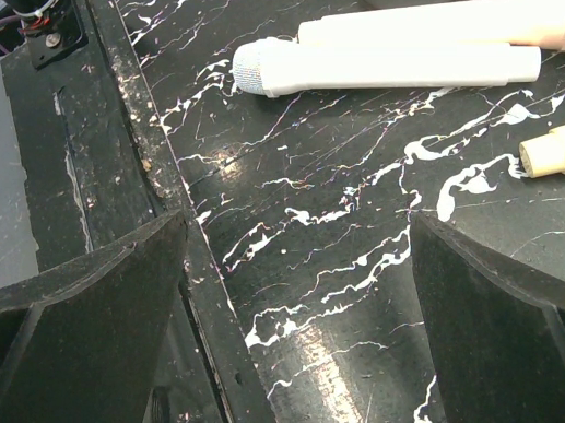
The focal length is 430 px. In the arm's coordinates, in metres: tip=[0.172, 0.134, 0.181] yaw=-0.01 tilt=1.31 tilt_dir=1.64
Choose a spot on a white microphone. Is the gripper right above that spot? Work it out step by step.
White microphone: at (271, 67)
Spot straight below the gripper: (362, 292)
Gap right in the image: about -0.056 m
Gap up in the image: about 0.167 m
Image right, in the arm's axes = (cos(yaw), sin(yaw)) = (cos(-0.01), sin(-0.01)) = (1.000, -0.010)
Image up, in the arm's axes = (-sin(yaw), cos(yaw)) = (0.010, 1.000)
Move = gap right * image right + gap up * image up = -0.056 * (1.000, -0.010) + 0.167 * (0.010, 1.000) = (-0.054, 0.168) m
New position = tip + move = (0.172, 0.134) + (-0.054, 0.168) = (0.118, 0.302) m
Length of the move = sqrt((-0.054)^2 + 0.168^2) = 0.176 m
Lined up (within 0.02 m)? 0.176 >= 0.02, so no
